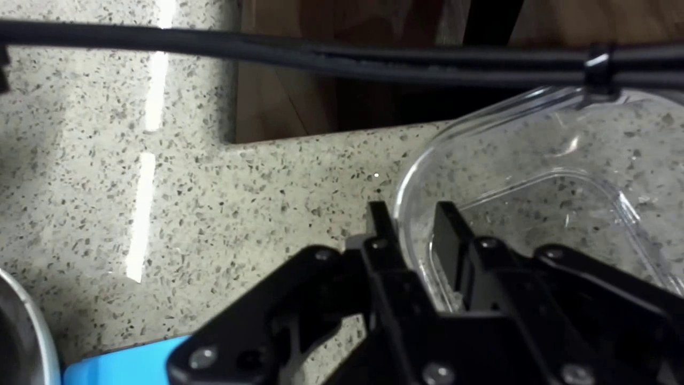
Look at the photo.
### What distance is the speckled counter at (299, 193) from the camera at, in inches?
approximately 8.7 inches

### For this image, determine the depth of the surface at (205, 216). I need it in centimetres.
approximately 22.6 centimetres

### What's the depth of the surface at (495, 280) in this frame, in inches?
approximately 4.0 inches

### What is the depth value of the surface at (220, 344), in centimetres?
approximately 8.5 centimetres

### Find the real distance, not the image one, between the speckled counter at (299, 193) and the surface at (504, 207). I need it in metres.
approximately 0.110 metres

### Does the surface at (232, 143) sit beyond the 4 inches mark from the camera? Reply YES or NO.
YES

